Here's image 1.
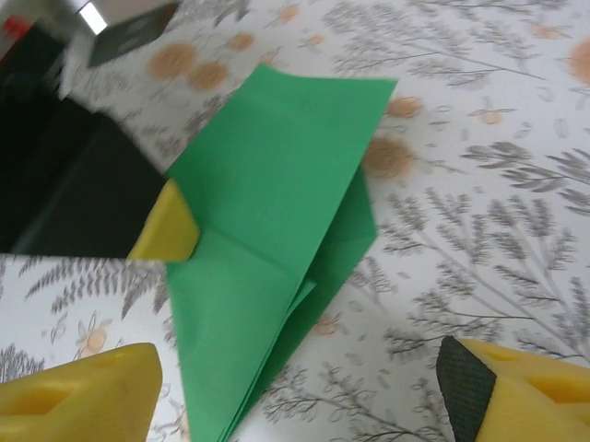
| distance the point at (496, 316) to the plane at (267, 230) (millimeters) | 109 |
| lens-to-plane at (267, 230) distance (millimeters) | 174 |
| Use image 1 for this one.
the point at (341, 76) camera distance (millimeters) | 237 |
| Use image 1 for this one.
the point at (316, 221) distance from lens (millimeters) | 168 |
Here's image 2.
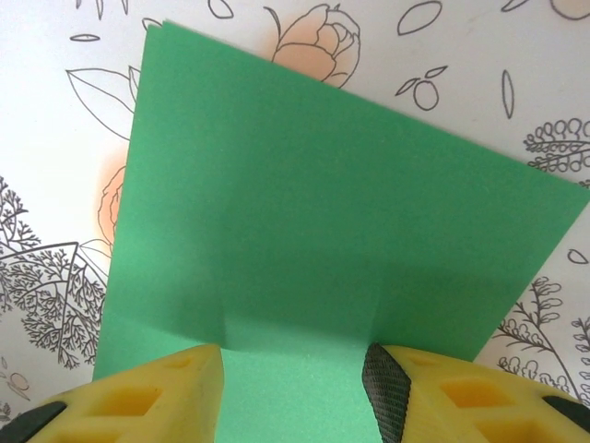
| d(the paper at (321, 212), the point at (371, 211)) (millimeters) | 11 |
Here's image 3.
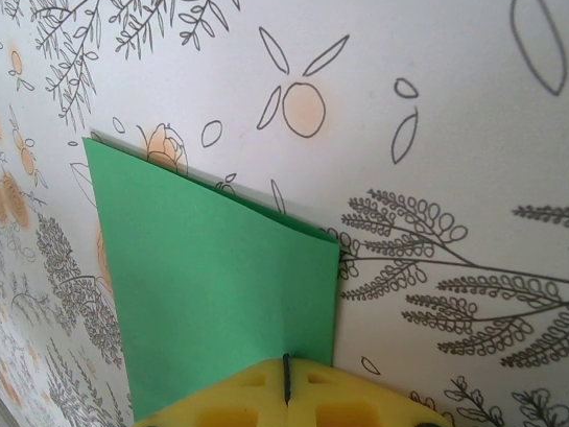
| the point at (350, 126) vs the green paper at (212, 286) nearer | point at (350, 126) |
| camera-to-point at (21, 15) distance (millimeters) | 133 |
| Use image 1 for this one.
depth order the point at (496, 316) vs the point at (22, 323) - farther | point at (22, 323) |
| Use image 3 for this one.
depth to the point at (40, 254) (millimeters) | 201 |
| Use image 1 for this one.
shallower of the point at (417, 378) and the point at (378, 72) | point at (417, 378) |
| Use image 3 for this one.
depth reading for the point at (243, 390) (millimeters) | 73 |
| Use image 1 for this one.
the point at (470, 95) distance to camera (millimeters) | 211 |
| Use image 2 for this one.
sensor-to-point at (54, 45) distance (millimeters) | 85 |
